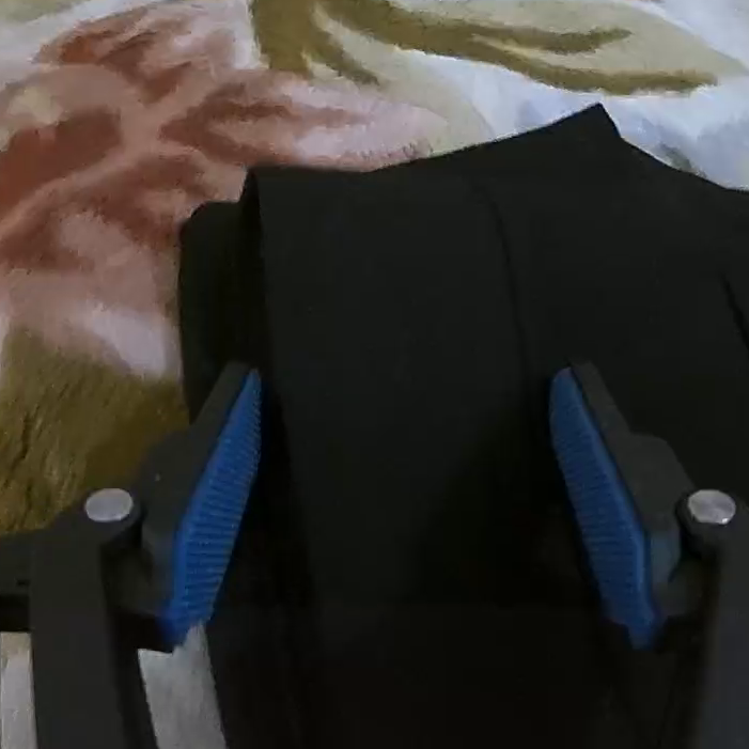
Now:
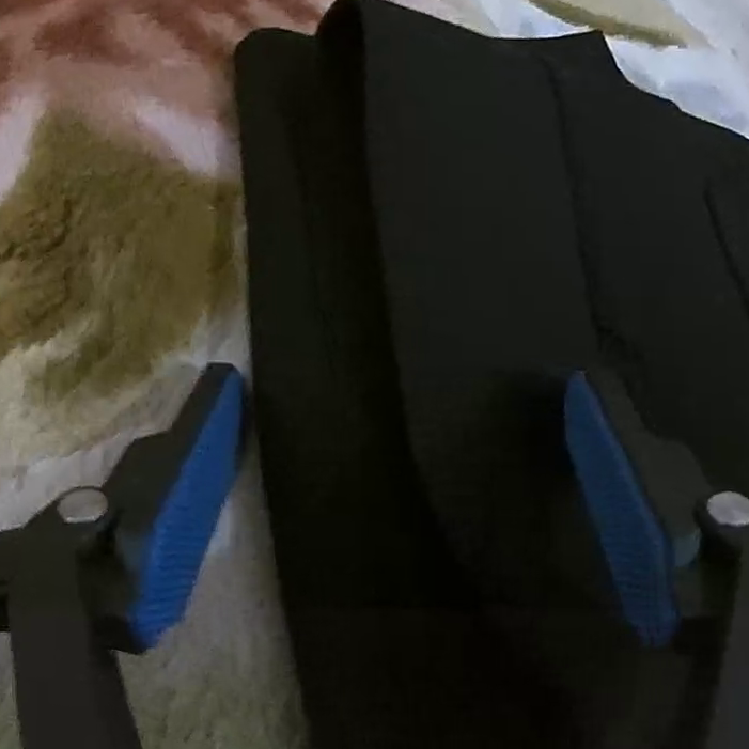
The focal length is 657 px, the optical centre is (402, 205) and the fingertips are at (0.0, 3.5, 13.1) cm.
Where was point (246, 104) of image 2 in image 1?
[186, 294]
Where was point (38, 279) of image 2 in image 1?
[7, 492]
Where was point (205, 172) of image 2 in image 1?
[153, 373]
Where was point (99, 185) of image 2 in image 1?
[53, 400]
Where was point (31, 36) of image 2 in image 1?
out of view
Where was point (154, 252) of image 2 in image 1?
[102, 462]
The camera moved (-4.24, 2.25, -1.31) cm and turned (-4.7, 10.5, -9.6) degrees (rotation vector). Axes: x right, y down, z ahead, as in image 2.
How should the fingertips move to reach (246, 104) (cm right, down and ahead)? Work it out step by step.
Match in image 1: (186, 294)
Lens distortion: small
Without the rotation = (186, 294) rotated by (4.7, -10.5, 9.6) degrees = (36, 194)
Disparity in x = 36 - 246 = -210 px
Pixels from centre = 36 - 402 = -366 px
Depth = (focal length * move right - pixels from centre * move ahead) / disparity = (657 * (-4.24) - (-366) * (-1.31)) / (-210) = (-2785.68 - 479.46) / (-210) = -3265.14 / (-210) = 15.5 cm
Right of the camera = (x - centre x) * depth / focal length = (246 - 402) * 15.5 / 657 = -3.7 cm
Down from the camera = (y - centre y) * depth / focal length = (104 - 205) * 15.5 / 657 = -2.4 cm
From the fingertips = (right, down, depth) - fingertips = (-3.7, -2.4, 15.5) - (0.0, 3.5, 13.1) = (-3.7, -5.9, 2.4) cm
Is that point where the fingertips would close? no
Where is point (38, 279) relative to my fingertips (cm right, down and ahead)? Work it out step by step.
Match in image 1: (7, 492)
Lens distortion: too large to triangulate
Estimated depth ≈ 11.2 cm
Right of the camera ≈ -7.0 cm
Down from the camera ≈ 1.4 cm
From the fingertips = (right, down, depth) - fingertips = (-7.0, 1.4, 11.2) - (0.0, 3.5, 13.1) = (-7.0, -2.1, -1.9) cm
Is that point where the fingertips would close? no
